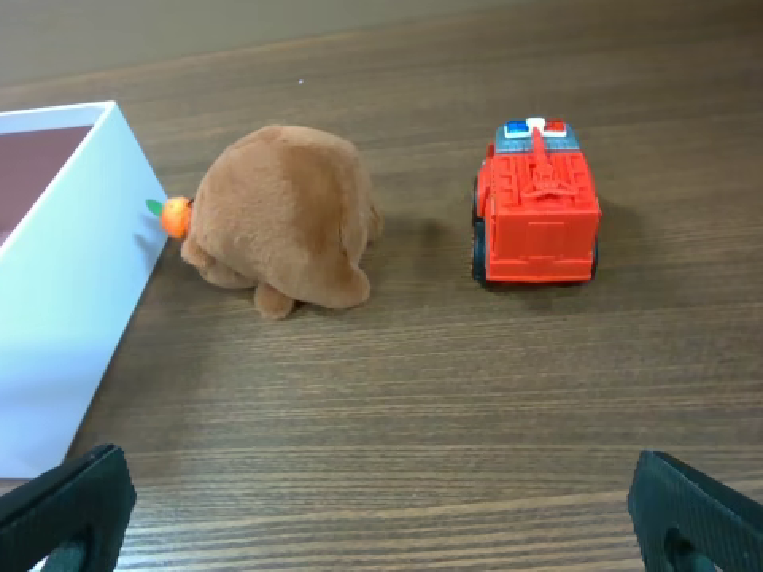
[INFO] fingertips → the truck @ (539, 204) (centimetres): 17.2
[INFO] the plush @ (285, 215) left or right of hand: left
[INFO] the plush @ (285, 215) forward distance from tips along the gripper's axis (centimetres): 17.2
